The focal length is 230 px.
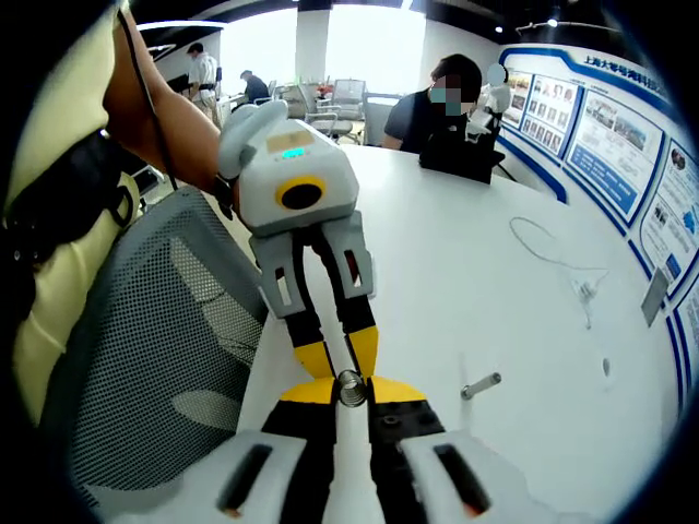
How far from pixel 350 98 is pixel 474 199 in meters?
3.080

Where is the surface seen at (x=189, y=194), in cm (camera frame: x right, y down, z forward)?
(-15.3, -7.0, 16.7)

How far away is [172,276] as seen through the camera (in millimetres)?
163

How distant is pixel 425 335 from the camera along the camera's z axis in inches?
9.84

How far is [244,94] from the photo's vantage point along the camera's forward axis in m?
2.561

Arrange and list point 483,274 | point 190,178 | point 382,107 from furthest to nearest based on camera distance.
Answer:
point 382,107, point 483,274, point 190,178

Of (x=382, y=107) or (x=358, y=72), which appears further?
(x=358, y=72)

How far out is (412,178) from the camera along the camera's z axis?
51.9cm

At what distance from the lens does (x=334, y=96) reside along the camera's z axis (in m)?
2.565

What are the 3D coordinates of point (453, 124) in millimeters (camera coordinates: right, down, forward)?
(441, -637, 797)

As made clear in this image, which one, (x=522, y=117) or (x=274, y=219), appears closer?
(x=274, y=219)

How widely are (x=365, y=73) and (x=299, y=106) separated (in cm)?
140.1

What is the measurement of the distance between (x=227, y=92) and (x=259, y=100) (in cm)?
118.5

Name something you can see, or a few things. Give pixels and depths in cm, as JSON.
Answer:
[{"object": "spring", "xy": [350, 385], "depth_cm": 11.3}]

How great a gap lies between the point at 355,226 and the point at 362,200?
283mm

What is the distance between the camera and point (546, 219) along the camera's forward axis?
49.7cm

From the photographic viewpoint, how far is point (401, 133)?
0.832 meters

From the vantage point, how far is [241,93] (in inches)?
109.25
